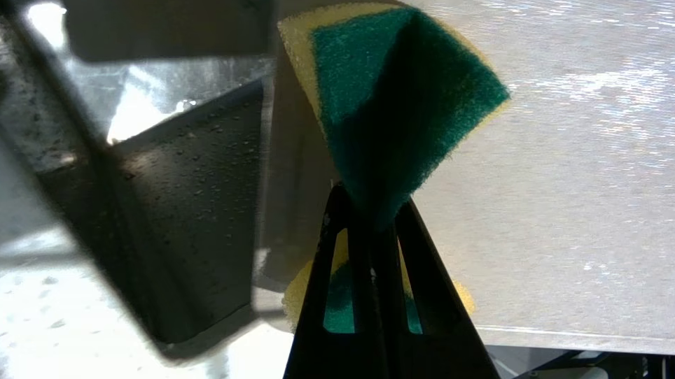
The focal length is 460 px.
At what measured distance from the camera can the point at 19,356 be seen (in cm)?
16.7

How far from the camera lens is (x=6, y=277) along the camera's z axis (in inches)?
6.26

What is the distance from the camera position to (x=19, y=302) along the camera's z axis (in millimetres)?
164

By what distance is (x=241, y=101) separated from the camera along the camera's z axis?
0.36 m

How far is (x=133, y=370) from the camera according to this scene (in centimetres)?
19.3

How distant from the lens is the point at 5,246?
0.16m

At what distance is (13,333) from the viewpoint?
16.4 centimetres
